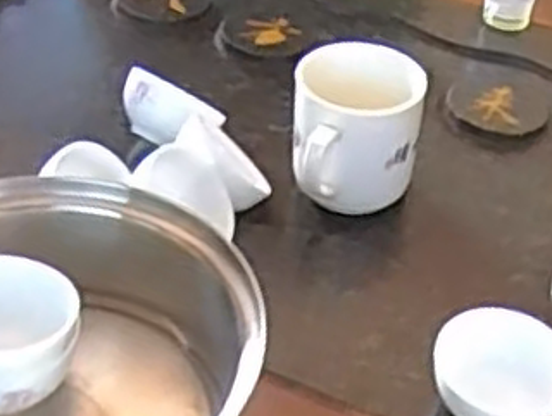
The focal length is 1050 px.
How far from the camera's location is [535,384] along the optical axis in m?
0.465

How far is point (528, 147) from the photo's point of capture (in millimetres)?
657

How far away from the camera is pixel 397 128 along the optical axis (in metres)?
0.567

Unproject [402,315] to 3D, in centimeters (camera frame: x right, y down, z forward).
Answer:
(6.4, 5.4, 53.4)

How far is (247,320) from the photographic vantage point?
39.4 cm

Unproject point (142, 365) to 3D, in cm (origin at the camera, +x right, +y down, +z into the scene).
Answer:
(-5.6, 6.6, 45.8)

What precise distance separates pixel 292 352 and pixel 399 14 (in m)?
0.351

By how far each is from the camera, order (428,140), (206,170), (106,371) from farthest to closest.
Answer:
(428,140) > (206,170) > (106,371)

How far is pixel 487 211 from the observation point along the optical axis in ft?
2.006

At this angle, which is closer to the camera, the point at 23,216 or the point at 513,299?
the point at 23,216

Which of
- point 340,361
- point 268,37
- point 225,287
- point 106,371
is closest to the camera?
point 225,287

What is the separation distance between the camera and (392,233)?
0.599m

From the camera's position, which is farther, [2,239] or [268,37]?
[268,37]

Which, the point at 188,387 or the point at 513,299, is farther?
the point at 513,299

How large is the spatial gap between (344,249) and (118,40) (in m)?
0.262

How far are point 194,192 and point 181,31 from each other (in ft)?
0.744

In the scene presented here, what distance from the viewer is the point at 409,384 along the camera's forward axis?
1.630ft

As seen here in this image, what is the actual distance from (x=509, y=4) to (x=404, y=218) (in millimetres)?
228

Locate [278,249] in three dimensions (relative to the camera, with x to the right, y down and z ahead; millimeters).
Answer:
(2, 22, 578)

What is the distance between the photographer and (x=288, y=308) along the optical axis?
520mm

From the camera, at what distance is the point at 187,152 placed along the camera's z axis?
1.791ft

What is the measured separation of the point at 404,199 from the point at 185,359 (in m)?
0.203

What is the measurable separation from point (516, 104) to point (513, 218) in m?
0.104
